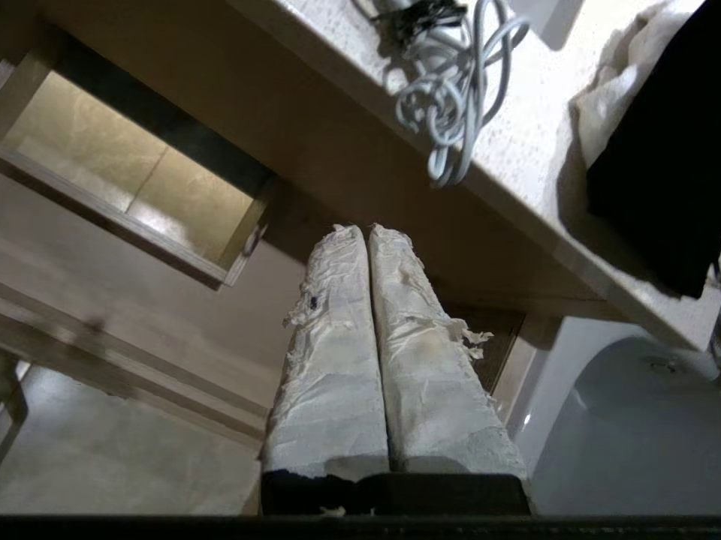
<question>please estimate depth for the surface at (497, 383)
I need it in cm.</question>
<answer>73.5 centimeters</answer>
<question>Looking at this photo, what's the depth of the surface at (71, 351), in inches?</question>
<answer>24.3 inches</answer>
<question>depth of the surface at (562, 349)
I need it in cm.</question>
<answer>75.4 centimeters</answer>
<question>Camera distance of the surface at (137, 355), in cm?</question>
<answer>74.8 centimeters</answer>
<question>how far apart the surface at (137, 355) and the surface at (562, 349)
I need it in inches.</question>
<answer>26.2 inches</answer>
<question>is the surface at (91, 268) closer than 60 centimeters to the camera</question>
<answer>no</answer>
